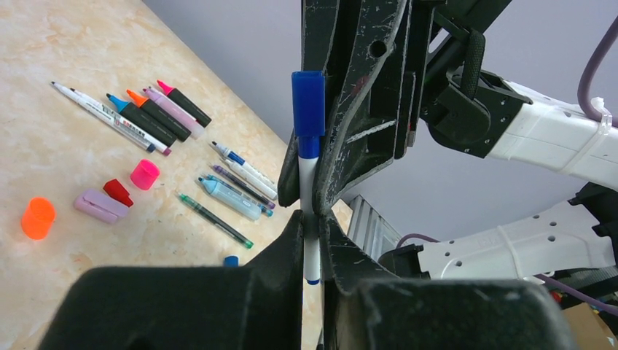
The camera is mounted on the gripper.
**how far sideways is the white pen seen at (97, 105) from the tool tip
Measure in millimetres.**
Left 270 millimetres.

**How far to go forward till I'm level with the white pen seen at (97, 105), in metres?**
~0.234 metres.

